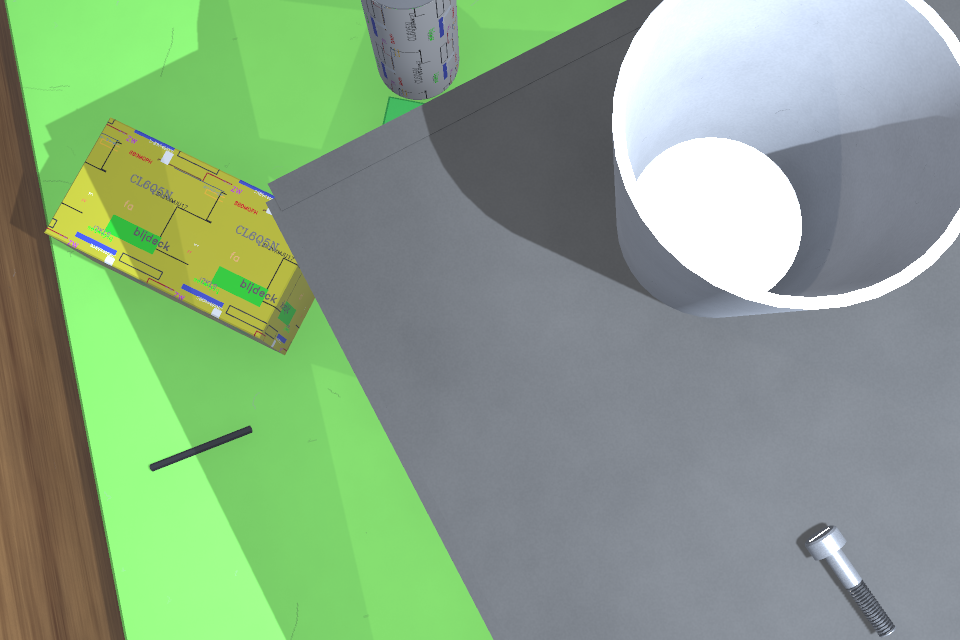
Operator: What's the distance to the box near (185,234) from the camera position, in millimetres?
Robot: By my estimate, the box near (185,234) is 561 millimetres from the camera.
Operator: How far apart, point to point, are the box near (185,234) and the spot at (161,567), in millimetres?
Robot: The segment joining the box near (185,234) and the spot at (161,567) has a length of 203 millimetres.
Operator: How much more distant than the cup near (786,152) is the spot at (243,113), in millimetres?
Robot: The camera's distance to the spot at (243,113) is greater than its distance to the cup near (786,152) by 324 millimetres.
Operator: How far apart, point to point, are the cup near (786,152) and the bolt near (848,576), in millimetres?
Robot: A string stretched from the cup near (786,152) to the bolt near (848,576) would measure 135 millimetres.
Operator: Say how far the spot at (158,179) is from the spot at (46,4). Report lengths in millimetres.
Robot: The estimated distance from the spot at (46,4) to the spot at (158,179) is 192 millimetres.
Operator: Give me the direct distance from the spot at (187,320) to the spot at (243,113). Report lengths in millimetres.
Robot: distance from the spot at (187,320) to the spot at (243,113) is roughly 138 millimetres
